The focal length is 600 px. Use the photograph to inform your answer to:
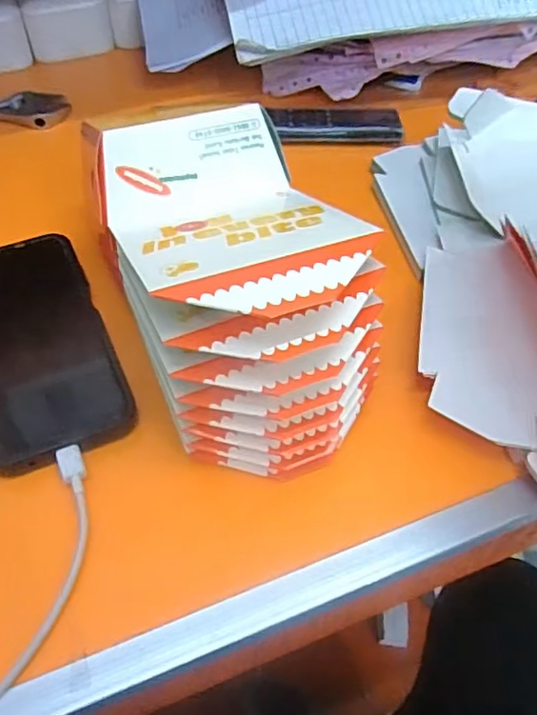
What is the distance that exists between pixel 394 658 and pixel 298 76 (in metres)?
0.772

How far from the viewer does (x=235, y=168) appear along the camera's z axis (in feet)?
1.117

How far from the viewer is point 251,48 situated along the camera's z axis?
1.581 feet

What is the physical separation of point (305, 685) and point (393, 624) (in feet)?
0.531

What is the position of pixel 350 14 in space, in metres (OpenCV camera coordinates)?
(0.065, -0.274, 0.489)

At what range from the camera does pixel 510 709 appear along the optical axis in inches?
18.99

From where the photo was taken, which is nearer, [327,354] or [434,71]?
[327,354]

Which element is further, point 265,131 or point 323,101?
point 323,101

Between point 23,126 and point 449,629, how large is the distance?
0.566 m

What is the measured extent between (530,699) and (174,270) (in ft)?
1.508

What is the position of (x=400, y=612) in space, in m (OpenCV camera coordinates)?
(0.198, 0.387, 0.903)

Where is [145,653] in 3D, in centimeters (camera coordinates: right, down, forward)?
(-5.3, 12.7, 25.1)

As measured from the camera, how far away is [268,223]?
0.954 feet

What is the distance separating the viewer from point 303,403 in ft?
0.878

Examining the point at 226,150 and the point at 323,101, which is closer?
the point at 226,150

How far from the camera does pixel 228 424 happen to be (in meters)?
0.276

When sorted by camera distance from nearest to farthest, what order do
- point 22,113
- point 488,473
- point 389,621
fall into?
point 488,473, point 22,113, point 389,621

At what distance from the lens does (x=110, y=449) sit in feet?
1.025

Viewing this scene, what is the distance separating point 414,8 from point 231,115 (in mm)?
259

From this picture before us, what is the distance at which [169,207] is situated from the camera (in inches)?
13.13

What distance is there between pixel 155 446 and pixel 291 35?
1.156 feet

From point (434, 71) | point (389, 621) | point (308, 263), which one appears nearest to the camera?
point (308, 263)

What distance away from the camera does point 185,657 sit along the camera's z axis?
0.250 metres
